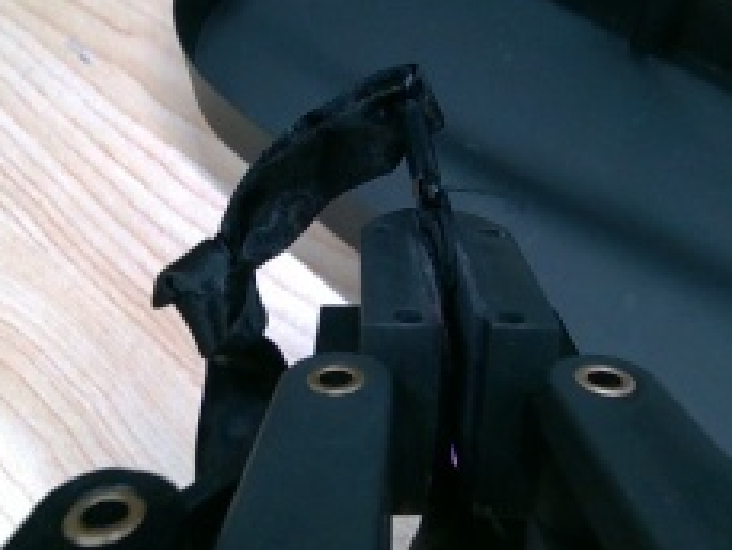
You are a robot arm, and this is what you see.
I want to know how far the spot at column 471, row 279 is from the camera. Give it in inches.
3.5 inches

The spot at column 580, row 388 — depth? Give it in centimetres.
7.1 centimetres

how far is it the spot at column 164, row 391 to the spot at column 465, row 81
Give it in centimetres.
15.1 centimetres

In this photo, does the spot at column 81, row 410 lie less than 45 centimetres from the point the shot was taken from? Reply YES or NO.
YES

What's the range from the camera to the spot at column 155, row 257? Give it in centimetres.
21.7 centimetres

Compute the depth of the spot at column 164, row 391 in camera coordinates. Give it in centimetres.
19.4 centimetres

